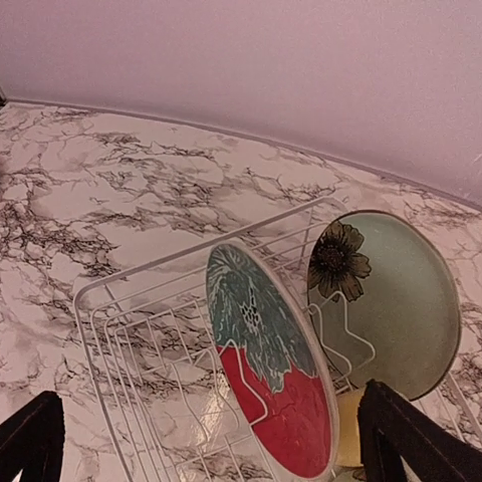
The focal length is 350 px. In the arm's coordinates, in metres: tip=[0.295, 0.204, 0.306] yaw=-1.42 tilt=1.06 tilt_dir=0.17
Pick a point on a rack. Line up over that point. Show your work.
Rack: pixel (177, 424)
Going straight down, the gripper lands at: (216, 438)
Gap right in the picture ≈ -0.044 m
Gap up in the picture ≈ 0.018 m
Picture right, in the arm's axes = (cos(yaw), sin(yaw)) = (cos(-1.42), sin(-1.42)) = (0.150, -0.989)
Picture up, in the arm's axes = (-sin(yaw), cos(yaw)) = (0.989, 0.150)
Move = gap right × picture right + gap up × picture up = -0.044 × (0.150, -0.989) + 0.018 × (0.989, 0.150) = (0.011, 0.046) m
New position = tip + move = (0.295, 0.204) + (0.011, 0.046) = (0.306, 0.250) m
Distance to move = √(0.011² + 0.046²) = 0.047 m
Lined up before the move (within 0.02 m)? 0.047 ≥ 0.02, so no
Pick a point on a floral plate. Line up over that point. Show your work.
Floral plate: pixel (272, 360)
Going straight down, the gripper lands at: (216, 438)
Gap right in the picture ≈ 0.049 m
Gap up in the picture ≈ 0.061 m
Picture right, in the arm's axes = (cos(yaw), sin(yaw)) = (cos(-1.42), sin(-1.42)) = (0.150, -0.989)
Picture up, in the arm's axes = (-sin(yaw), cos(yaw)) = (0.989, 0.150)
Move = gap right × picture right + gap up × picture up = 0.049 × (0.150, -0.989) + 0.061 × (0.989, 0.150) = (0.068, -0.039) m
New position = tip + move = (0.295, 0.204) + (0.068, -0.039) = (0.363, 0.165) m
Distance to move = √(0.068² + (-0.039)²) = 0.078 m
Lined up before the move (within 0.02 m)? 0.078 ≥ 0.02, so no
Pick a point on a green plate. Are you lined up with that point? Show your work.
Green plate: pixel (371, 256)
Going straight down, the gripper lands at: (216, 438)
Gap right in the picture ≈ 0.156 m
Gap up in the picture ≈ 0.151 m
Picture right, in the arm's axes = (cos(yaw), sin(yaw)) = (cos(-1.42), sin(-1.42)) = (0.150, -0.989)
Picture up, in the arm's axes = (-sin(yaw), cos(yaw)) = (0.989, 0.150)
Move = gap right × picture right + gap up × picture up = 0.156 × (0.150, -0.989) + 0.151 × (0.989, 0.150) = (0.173, -0.132) m
New position = tip + move = (0.295, 0.204) + (0.173, -0.132) = (0.468, 0.072) m
Distance to move = √(0.173² + (-0.132)²) = 0.218 m
Lined up (within 0.02 m)? 0.218 ≥ 0.02, so no
